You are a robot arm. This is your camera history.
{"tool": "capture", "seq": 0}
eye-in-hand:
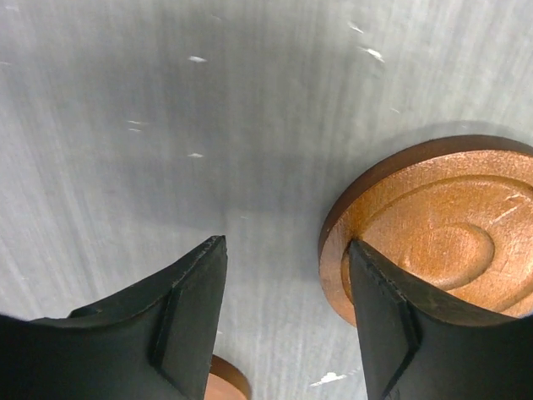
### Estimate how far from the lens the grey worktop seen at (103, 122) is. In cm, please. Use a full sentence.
The distance between the lens and the grey worktop seen at (103, 122) is 13.1 centimeters.

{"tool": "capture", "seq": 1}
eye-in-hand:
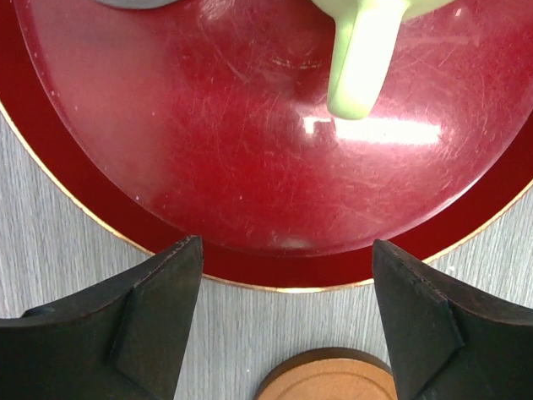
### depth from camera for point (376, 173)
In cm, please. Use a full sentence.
Relative to the camera, point (376, 173) sits at a depth of 20.3 centimeters.

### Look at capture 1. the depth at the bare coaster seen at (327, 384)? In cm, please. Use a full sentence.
The depth at the bare coaster seen at (327, 384) is 23.2 centimeters.

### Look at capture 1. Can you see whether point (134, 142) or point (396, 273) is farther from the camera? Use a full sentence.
Between point (134, 142) and point (396, 273), the more distant from the lens is point (134, 142).

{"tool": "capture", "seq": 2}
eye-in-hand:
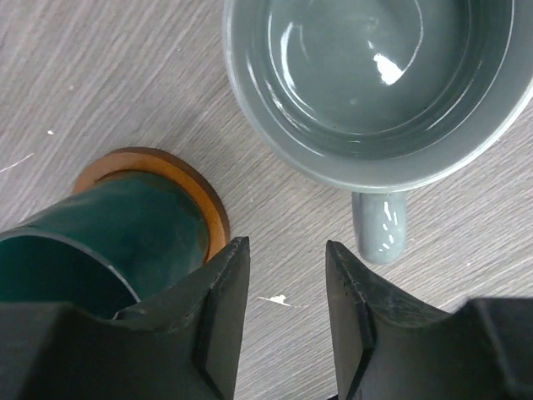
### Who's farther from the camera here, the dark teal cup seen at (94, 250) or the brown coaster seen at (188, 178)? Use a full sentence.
Between the dark teal cup seen at (94, 250) and the brown coaster seen at (188, 178), the object deeper in the scene is the brown coaster.

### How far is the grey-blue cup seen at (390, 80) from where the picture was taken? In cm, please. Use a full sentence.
Along the camera's viewing axis, the grey-blue cup seen at (390, 80) is 18.6 centimeters out.

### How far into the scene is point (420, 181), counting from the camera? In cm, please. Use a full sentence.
The range from the camera to point (420, 181) is 11.1 centimeters.

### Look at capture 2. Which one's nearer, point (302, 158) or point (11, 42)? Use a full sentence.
Of point (302, 158) and point (11, 42), the one in front from the camera's view is point (302, 158).

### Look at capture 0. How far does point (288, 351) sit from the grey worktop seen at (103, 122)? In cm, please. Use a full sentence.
The distance of the grey worktop seen at (103, 122) from point (288, 351) is about 15.4 centimeters.

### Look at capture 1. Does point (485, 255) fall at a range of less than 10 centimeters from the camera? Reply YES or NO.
NO.

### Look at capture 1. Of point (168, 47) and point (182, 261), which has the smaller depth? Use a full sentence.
Checking point (168, 47) against point (182, 261), the one with less depth is point (182, 261).

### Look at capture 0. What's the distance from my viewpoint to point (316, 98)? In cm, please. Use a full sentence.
Judging by eye, point (316, 98) is 12.2 centimeters from the camera.

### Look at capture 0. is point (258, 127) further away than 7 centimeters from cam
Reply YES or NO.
YES.

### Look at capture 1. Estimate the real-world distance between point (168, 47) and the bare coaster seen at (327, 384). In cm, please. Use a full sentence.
The bare coaster seen at (327, 384) lies at a distance from point (168, 47) of about 22.0 centimeters.

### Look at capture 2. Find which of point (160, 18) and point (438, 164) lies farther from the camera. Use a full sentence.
Of point (160, 18) and point (438, 164), the more distant from the viewpoint is point (160, 18).

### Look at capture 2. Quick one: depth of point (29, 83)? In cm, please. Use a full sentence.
Measured from the camera, point (29, 83) is 23.4 centimeters away.

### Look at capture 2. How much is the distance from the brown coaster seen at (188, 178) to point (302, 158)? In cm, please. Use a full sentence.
Measured in 3D, the distance from the brown coaster seen at (188, 178) to point (302, 158) is 12.5 centimeters.

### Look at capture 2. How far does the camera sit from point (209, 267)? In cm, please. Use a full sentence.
The camera sees point (209, 267) at a depth of 10.9 centimeters.

